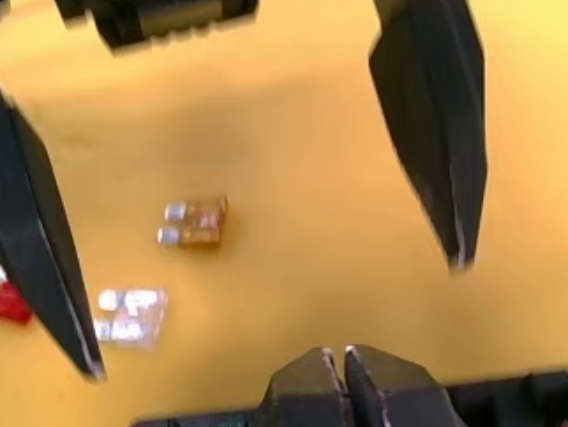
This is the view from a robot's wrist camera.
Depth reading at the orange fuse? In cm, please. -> 19.5 cm
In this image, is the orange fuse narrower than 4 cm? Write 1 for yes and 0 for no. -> 1
